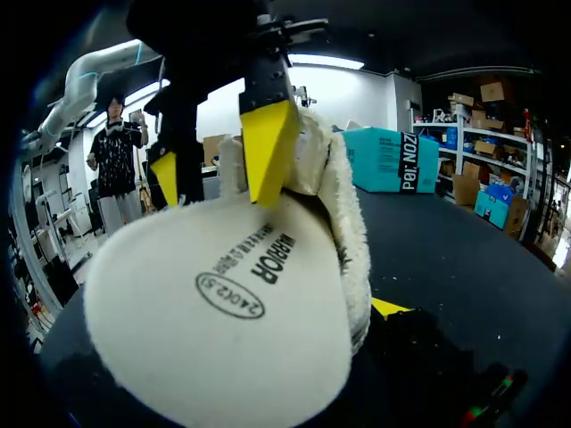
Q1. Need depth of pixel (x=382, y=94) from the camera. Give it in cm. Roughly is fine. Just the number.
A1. 291

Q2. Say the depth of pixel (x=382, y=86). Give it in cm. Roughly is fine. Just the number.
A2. 282

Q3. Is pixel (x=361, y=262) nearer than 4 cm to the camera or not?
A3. No.

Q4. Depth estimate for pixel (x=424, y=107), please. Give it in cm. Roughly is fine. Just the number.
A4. 272

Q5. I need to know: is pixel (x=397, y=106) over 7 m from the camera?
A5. No.

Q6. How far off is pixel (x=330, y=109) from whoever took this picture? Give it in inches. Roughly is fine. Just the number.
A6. 117

